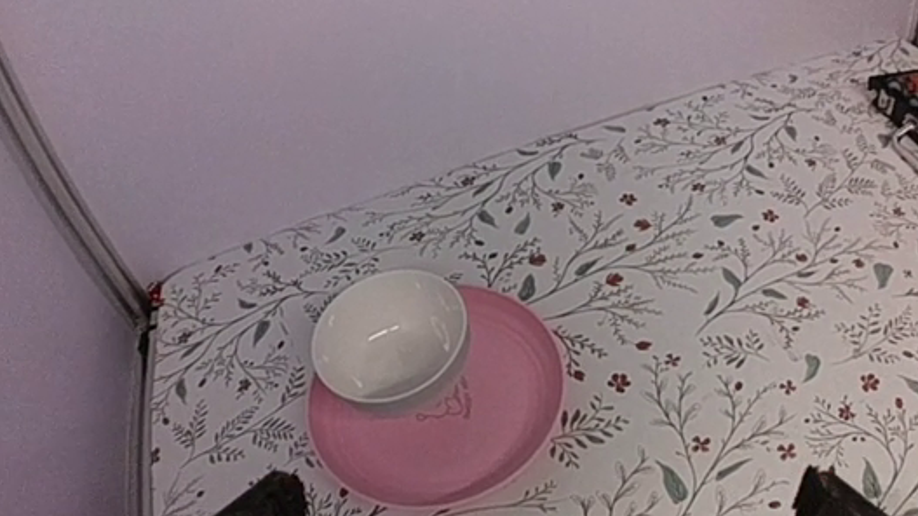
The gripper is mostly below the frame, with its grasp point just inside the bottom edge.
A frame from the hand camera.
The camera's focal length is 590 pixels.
Please say whether the pink saucer at column 446, row 454 lies to the right of the robot's hand. True or false? Answer: False.
how much further does the gripper need to advance to be level with the pink saucer at column 446, row 454
[mm] Answer: Approximately 220 mm.
